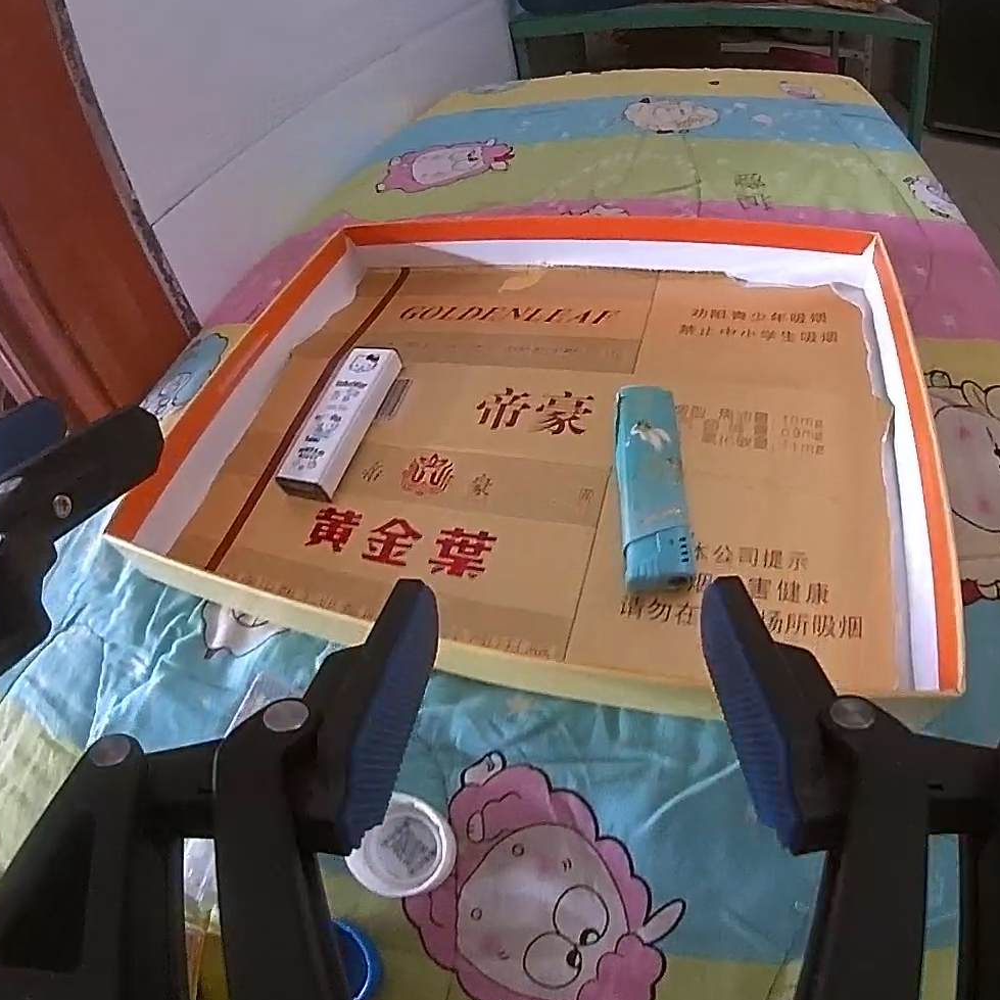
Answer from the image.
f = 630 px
Would 'it's to the right of the teal lighter' be a correct hint for locating the white cap at [407, 852] in this photo?
no
If only the right half of the picture were blacked out, would the teal lighter be mostly blacked out too?
yes
After turning the picture upside down, would the white cap at [407, 852] end up nearer the bottom edge than the teal lighter?
no
